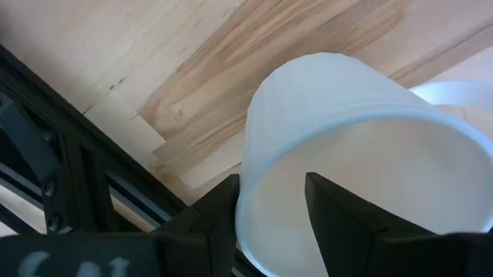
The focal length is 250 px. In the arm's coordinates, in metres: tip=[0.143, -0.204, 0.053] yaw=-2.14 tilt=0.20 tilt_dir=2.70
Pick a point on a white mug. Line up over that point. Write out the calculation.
White mug: pixel (350, 146)
Going straight down, the gripper lands at: (261, 113)
Error right in the image ≈ 0.062 m
Error up in the image ≈ -0.021 m
Image right, in the arm's axes = (cos(yaw), sin(yaw)) = (cos(-2.14), sin(-2.14)) = (-0.539, -0.842)
Image up, in the arm's axes = (-sin(yaw), cos(yaw)) = (0.842, -0.539)
Move = error right × image right + error up × image up = 0.062 × (-0.539, -0.842) + (-0.021) × (0.842, -0.539) = (-0.051, -0.041) m
Target = tip + move = (0.143, -0.204) + (-0.051, -0.041) = (0.092, -0.245) m
Distance to move = √((-0.051)² + (-0.041)²) = 0.065 m
Lined up before moving (within 0.02 m)? 0.065 ≥ 0.02, so no
